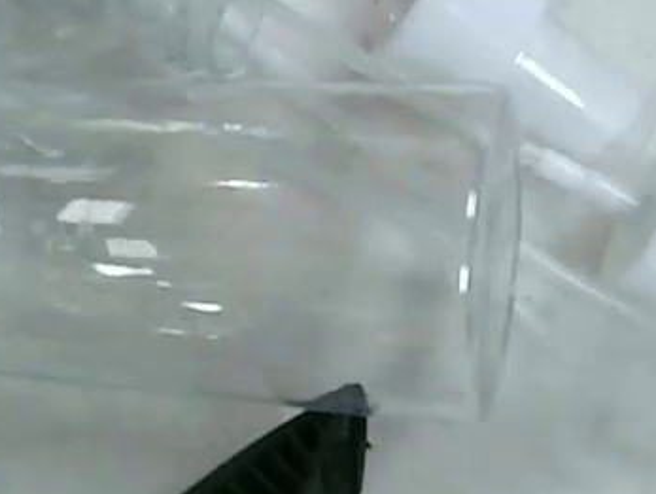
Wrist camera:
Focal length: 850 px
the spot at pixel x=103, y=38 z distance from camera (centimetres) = 14.4
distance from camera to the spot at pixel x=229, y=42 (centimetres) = 14.5
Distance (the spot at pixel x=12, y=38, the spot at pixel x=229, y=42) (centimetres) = 3.5
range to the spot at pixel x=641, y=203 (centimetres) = 13.4
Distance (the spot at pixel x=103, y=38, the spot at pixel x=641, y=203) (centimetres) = 9.0
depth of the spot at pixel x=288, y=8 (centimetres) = 14.7
